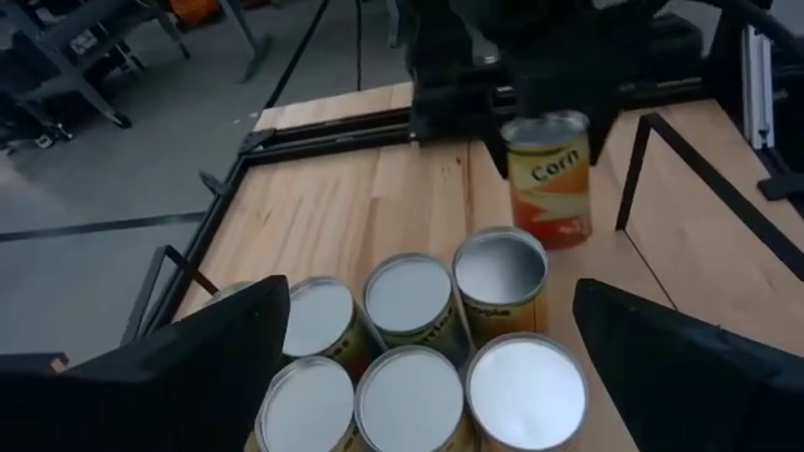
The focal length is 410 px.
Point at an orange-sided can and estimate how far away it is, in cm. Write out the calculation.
Location: (548, 138)
Endpoints: (510, 187), (589, 176)
Size in pixels = √((589 - 510)² + (187 - 176)²) = 80 px
Actual size ≈ 6.2 cm
Depth = focal length · actual size / size in pixels = 410 · 6.2 / 80 = 31.8 cm
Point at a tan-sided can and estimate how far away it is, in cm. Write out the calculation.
Location: (500, 256)
Endpoints: (460, 293), (547, 273)
Size in pixels = √((547 - 460)² + (293 - 273)²) = 89 px
Actual size ≈ 6.2 cm
Depth = focal length · actual size / size in pixels = 410 · 6.2 / 89 = 28.6 cm
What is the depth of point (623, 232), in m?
0.404
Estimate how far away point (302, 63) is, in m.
3.443
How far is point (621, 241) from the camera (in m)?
0.396
